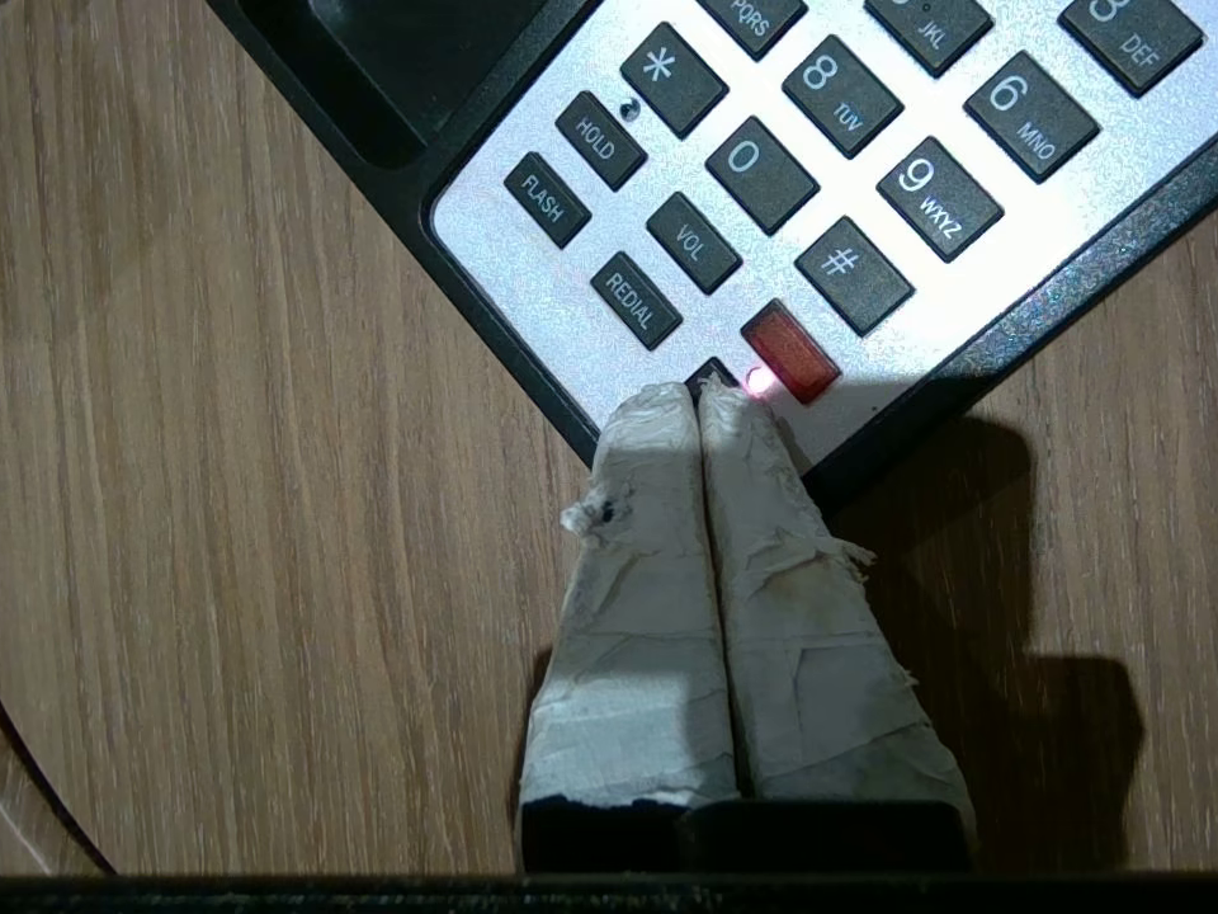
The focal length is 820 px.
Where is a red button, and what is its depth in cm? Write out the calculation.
Pixel: (775, 334)
Edge pixels: (757, 315), (822, 390)
Apparent size = √((822 − 757)² + (390 − 315)²) = 99 px
Real size ≈ 1.5 cm
Depth = focal length × real size ÷ apparent size = 820 × 1.5 ÷ 99 = 12.4 cm
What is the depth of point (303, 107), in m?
0.14
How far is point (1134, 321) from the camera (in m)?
0.14
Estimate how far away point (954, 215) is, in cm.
11.5
